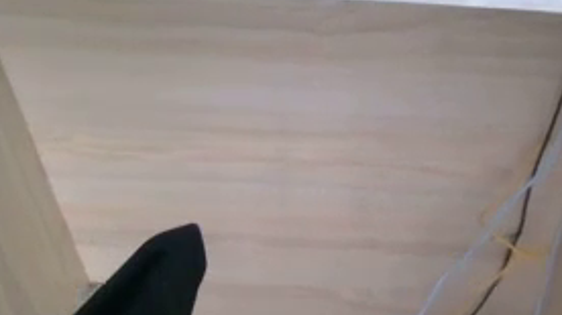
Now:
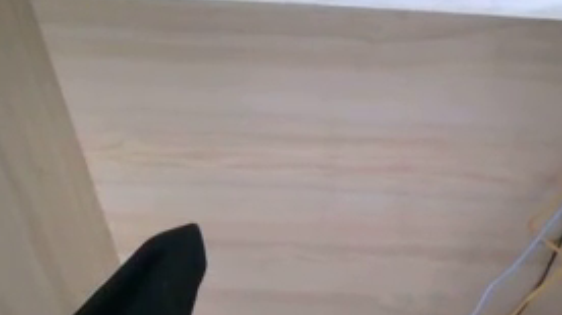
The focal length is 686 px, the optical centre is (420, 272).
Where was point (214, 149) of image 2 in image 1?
[165, 141]
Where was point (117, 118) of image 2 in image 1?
[65, 110]
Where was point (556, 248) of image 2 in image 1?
[510, 243]
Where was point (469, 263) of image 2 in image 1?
[426, 257]
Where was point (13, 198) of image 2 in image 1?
out of view
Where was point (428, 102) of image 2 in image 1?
[376, 95]
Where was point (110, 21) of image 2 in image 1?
[54, 12]
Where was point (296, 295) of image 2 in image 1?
[255, 289]
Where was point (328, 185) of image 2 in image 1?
[281, 178]
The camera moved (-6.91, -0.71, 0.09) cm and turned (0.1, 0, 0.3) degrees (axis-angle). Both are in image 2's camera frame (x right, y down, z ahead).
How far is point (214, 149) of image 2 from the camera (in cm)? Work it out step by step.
Match in image 1: (165, 141)
Lens distortion: small
With the camera's turn undone = (165, 141) rotated by (-0.1, 0, -0.3) degrees = (164, 144)
Parallax in x = 164 − 214 = -50 px
Pixels from centre = 164 − 420 = -256 px
Depth = (focal length × move right − pixels from centre × move ahead) ÷ parallax = (686 × (-6.91) − (-256) × 0.09) ÷ (-50) = (-4740.26 − (-23.04)) ÷ (-50) = -4717.22 ÷ (-50) = 94.3 cm
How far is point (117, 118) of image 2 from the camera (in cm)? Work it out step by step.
Match in image 1: (65, 110)
Lens distortion: small
With the camera's turn undone = (65, 110) rotated by (-0.1, 0, -0.3) degrees = (64, 113)
Parallax in x = 64 − 117 = -53 px
Pixels from centre = 64 − 420 = -356 px
Depth = (focal length × move right − pixels from centre × move ahead) ÷ parallax = (686 × (-6.91) − (-356) × 0.09) ÷ (-53) = (-4740.26 − (-32.04)) ÷ (-53) = -4708.22 ÷ (-53) = 88.8 cm
